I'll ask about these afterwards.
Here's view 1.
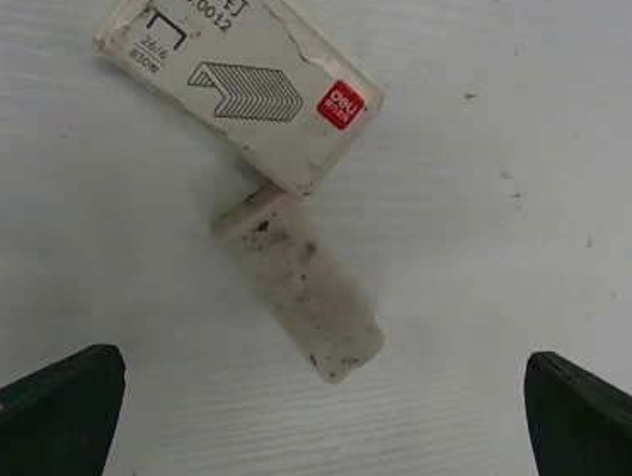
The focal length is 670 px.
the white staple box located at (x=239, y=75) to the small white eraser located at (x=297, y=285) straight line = 5 cm.
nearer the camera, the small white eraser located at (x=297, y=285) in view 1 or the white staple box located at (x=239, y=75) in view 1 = The white staple box.
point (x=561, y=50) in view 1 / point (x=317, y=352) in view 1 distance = 10 cm.
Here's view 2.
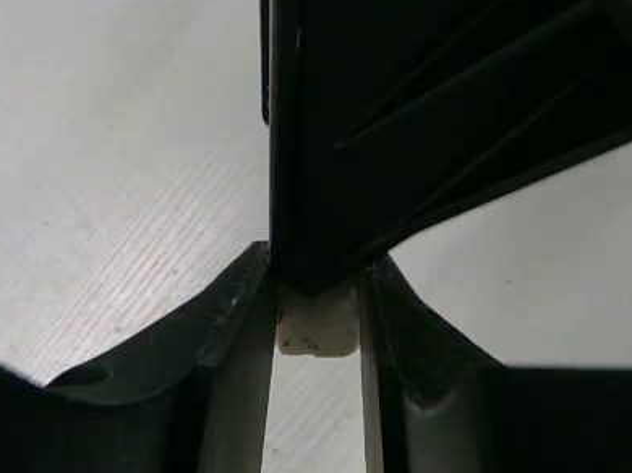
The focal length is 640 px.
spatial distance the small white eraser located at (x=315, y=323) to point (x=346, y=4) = 8 cm.
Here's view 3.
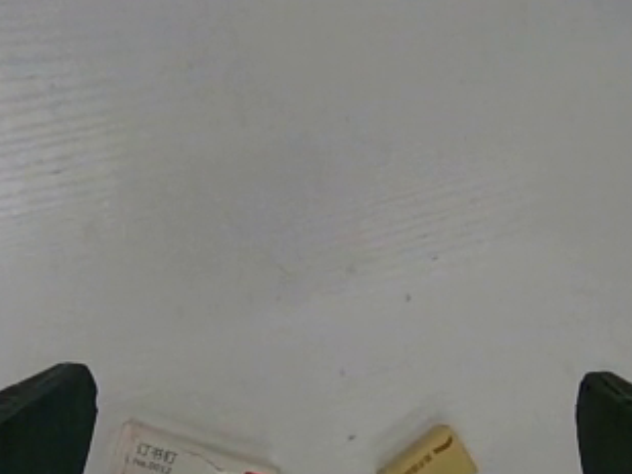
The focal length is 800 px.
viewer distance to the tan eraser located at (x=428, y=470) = 29 cm.
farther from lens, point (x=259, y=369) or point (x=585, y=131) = Point (x=585, y=131).
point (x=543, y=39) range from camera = 35 cm.
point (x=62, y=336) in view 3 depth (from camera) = 28 cm.
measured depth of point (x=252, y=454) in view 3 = 29 cm.
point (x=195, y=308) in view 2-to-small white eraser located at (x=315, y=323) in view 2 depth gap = 4 cm.
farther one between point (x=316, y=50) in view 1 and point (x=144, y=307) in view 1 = Point (x=144, y=307) in view 1.
